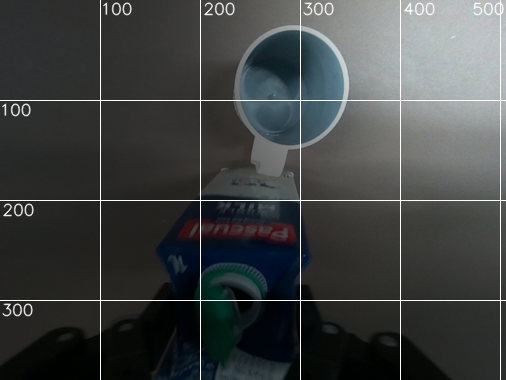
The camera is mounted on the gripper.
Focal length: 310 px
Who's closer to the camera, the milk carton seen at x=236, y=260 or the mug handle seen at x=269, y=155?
The milk carton
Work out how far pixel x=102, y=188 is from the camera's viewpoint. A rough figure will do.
Approx. 31 centimetres
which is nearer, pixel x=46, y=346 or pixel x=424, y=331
Pixel x=46, y=346
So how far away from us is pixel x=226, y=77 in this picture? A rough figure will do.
Approx. 30 centimetres
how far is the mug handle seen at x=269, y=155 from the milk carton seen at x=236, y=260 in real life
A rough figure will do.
Approx. 12 centimetres
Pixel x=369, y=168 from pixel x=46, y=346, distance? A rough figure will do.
Approx. 31 centimetres
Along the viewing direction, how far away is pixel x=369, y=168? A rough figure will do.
Approx. 33 centimetres
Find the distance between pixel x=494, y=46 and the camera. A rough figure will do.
Approx. 31 centimetres
